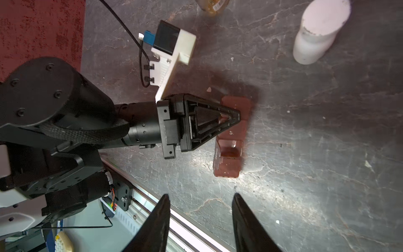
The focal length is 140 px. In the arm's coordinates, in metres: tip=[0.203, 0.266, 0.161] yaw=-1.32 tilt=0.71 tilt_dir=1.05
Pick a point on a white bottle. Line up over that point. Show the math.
White bottle: at (316, 37)
Spot straight below the gripper: (247, 157)
Error right in the image: about 0.074 m
Error up in the image: about 0.121 m
Image right, in the arm's axes = (cos(yaw), sin(yaw)) = (cos(-1.32), sin(-1.32)) = (0.248, -0.969)
Image up, in the arm's axes = (-sin(yaw), cos(yaw)) = (0.969, 0.248)
Move = error right * image right + error up * image up = 0.074 * (0.248, -0.969) + 0.121 * (0.969, 0.248) = (0.136, -0.042) m
Target = tip + move = (0.203, 0.266) + (0.136, -0.042) = (0.339, 0.224) m
Distance to move = sqrt(0.136^2 + (-0.042)^2) = 0.142 m
Lined up before moving (within 0.02 m)? 0.142 >= 0.02, so no
